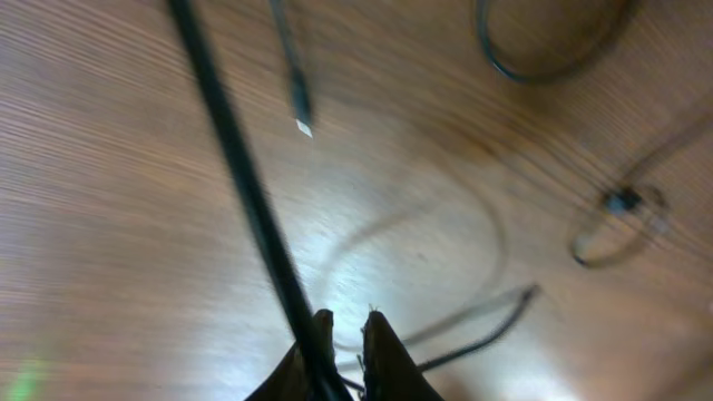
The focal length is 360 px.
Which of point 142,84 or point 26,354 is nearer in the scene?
point 142,84

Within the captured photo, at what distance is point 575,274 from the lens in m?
0.339

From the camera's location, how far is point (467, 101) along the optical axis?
0.198 m

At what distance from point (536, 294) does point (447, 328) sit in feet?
0.301

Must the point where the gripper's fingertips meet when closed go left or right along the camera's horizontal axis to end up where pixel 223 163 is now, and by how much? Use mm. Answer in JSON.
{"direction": "left", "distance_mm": 66}

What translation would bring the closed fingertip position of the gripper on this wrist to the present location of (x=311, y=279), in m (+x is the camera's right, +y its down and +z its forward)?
(-0.030, 0.019, 0.150)

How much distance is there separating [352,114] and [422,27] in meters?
0.052

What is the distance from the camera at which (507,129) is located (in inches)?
8.53

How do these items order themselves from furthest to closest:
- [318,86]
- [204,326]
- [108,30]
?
[204,326], [318,86], [108,30]

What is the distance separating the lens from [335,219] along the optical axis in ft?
0.724

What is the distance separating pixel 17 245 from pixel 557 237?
35.2 cm

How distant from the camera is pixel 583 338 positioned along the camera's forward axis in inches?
17.04

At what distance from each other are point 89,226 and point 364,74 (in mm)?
156

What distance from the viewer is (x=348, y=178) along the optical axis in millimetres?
206

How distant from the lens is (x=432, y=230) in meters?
0.250

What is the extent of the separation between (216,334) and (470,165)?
20.6 cm

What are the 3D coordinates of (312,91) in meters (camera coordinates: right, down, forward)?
(-0.021, -0.052, 0.172)

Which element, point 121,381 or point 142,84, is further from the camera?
point 121,381

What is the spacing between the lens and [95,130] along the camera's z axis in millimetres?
155

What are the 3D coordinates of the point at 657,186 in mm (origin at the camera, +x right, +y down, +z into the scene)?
(247, -12, 294)

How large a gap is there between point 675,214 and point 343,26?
35.2cm

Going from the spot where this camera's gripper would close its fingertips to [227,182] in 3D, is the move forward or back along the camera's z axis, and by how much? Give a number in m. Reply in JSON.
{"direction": "forward", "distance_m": 0.092}

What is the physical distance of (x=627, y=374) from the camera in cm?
56.8

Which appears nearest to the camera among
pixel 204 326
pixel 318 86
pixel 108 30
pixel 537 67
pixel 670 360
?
pixel 108 30

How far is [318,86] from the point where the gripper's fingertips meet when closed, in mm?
117

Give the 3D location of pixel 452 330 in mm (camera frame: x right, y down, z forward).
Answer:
(89, 120, 336)
